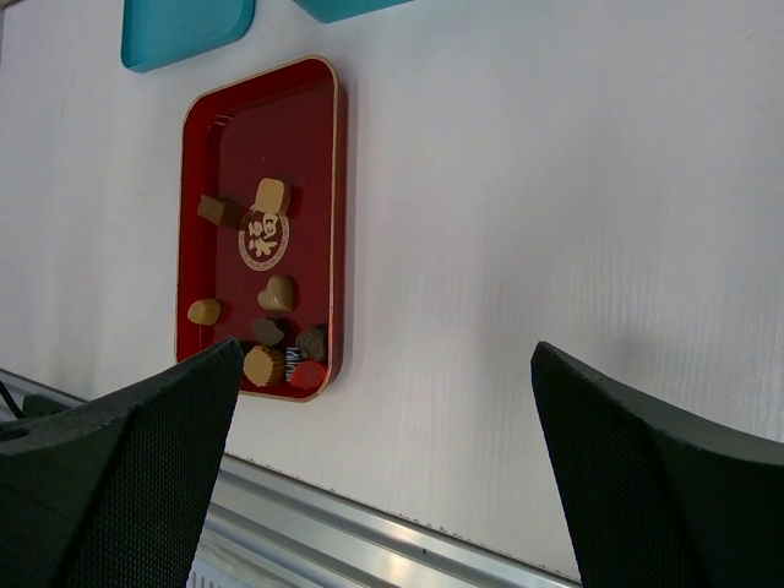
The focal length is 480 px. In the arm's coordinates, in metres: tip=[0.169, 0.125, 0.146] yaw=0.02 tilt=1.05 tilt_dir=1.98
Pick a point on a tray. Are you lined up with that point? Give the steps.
Tray: at (276, 123)
Spot straight below the gripper: (524, 340)
Gap right in the image ≈ -0.193 m
Gap up in the image ≈ 0.164 m
Image right, in the arm's axes = (cos(yaw), sin(yaw)) = (cos(0.02), sin(0.02)) = (1.000, 0.020)
Image up, in the arm's axes = (-sin(yaw), cos(yaw)) = (-0.020, 1.000)
Move = gap right × image right + gap up × image up = -0.193 × (1.000, 0.020) + 0.164 × (-0.020, 1.000) = (-0.196, 0.160) m
New position = tip + move = (0.169, 0.125) + (-0.196, 0.160) = (-0.027, 0.285) m
Length of the move = √((-0.196)² + 0.160²) = 0.253 m
Lined up (within 0.02 m)? 0.253 ≥ 0.02, so no
